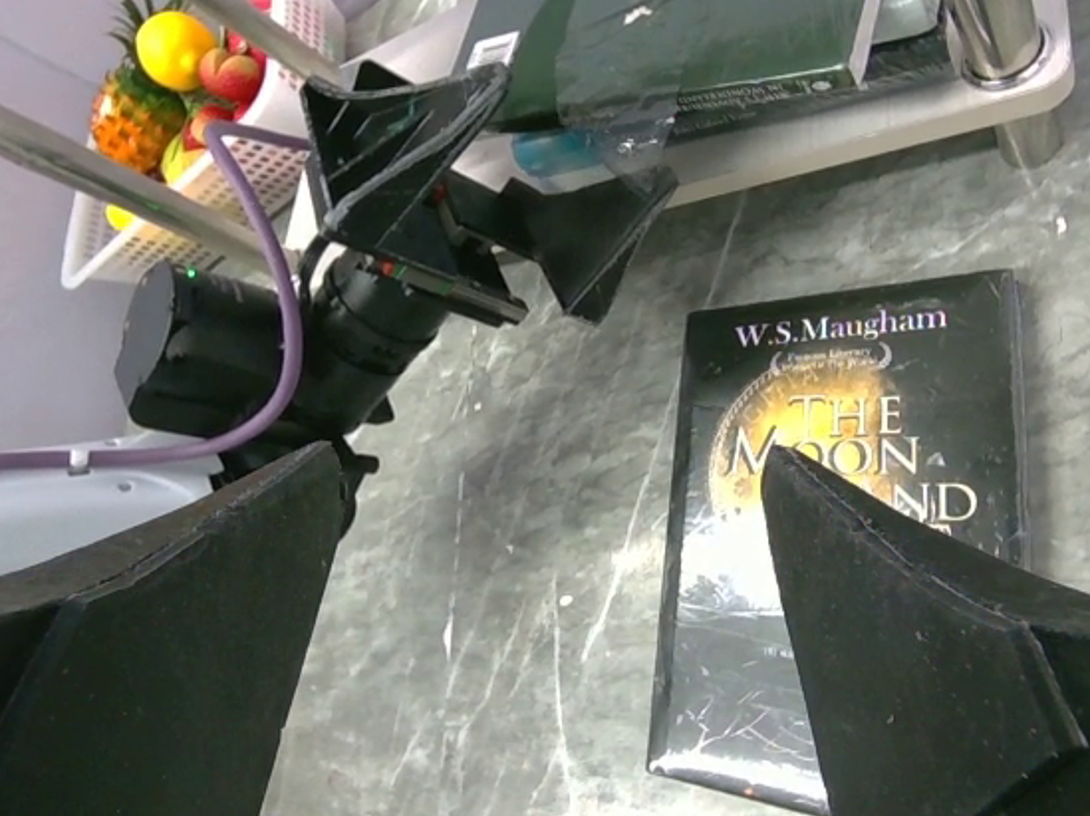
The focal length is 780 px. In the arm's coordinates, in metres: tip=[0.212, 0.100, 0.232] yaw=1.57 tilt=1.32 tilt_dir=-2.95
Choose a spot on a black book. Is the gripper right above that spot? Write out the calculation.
Black book: at (890, 384)
Spot straight below the gripper: (909, 579)
Error right in the image ≈ 0.009 m, after correcting for the viewing angle (in raw pixels, the point is left of the landing spot)
Error up in the image ≈ 0.078 m
Image right, in the arm's axes = (cos(yaw), sin(yaw)) = (cos(1.57), sin(1.57)) = (0.001, 1.000)
Image up, in the arm's axes = (-sin(yaw), cos(yaw)) = (-1.000, 0.001)
Move = error right * image right + error up * image up = 0.009 * (0.001, 1.000) + 0.078 * (-1.000, 0.001) = (-0.078, 0.009) m
Target = tip + move = (0.212, 0.100) + (-0.078, 0.009) = (0.134, 0.109) m
Distance to move = sqrt((-0.078)^2 + 0.009^2) = 0.079 m
Lined up (within 0.02 m)? 0.079 >= 0.02, so no
